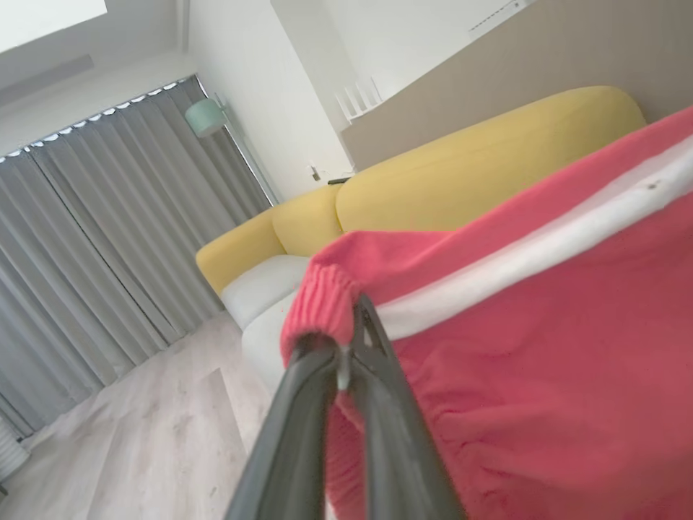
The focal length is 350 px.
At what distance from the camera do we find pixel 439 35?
4.499 ft

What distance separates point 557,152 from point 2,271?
12.116ft

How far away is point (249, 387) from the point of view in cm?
171.9

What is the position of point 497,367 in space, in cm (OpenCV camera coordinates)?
(5.5, 4.0, 12.9)

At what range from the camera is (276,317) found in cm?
136.9

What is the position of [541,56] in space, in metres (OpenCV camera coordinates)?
(0.486, -0.507, 0.890)

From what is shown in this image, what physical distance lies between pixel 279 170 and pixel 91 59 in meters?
1.63

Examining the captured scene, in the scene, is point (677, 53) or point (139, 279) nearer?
point (677, 53)

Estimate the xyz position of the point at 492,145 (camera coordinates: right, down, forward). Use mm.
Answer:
(335, -262, 822)

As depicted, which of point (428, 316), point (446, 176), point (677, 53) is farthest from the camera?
point (446, 176)

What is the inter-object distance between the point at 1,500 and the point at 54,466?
33.6 cm

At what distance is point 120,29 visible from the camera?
248.4 cm

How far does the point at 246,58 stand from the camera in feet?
7.29

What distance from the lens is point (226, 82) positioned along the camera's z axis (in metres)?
2.73

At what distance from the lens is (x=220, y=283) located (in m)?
2.68

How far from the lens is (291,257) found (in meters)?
2.33

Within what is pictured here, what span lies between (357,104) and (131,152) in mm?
2276

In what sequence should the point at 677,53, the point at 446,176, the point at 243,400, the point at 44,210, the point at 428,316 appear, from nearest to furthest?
the point at 428,316 < the point at 677,53 < the point at 446,176 < the point at 243,400 < the point at 44,210

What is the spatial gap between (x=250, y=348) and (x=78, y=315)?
96.27 inches

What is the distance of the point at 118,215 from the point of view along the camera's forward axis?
3.00m

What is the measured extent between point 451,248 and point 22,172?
373.3 cm

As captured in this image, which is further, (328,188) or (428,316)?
(328,188)
